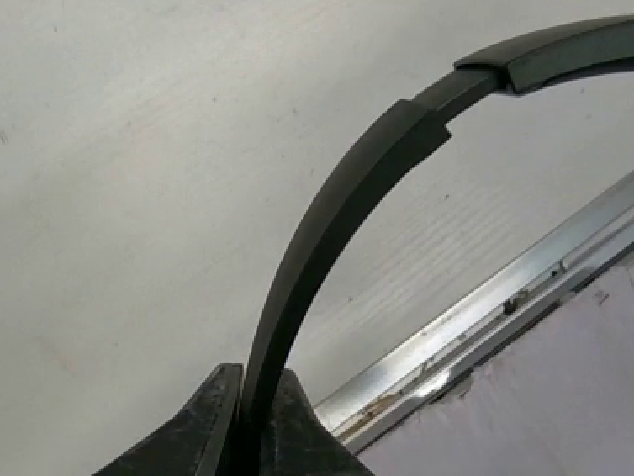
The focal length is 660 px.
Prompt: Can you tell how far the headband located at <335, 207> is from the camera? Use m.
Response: Somewhere near 0.101 metres.

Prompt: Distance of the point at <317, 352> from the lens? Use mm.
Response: Estimated at 351 millimetres.

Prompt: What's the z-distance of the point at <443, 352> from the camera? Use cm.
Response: The camera is 36.7 centimetres from the point at <443, 352>.

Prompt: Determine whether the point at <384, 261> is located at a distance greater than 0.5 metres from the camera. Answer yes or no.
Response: No.

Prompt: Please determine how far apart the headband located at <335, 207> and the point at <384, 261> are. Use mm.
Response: ~262 millimetres

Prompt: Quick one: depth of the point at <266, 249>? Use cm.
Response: 34.5 centimetres or so.

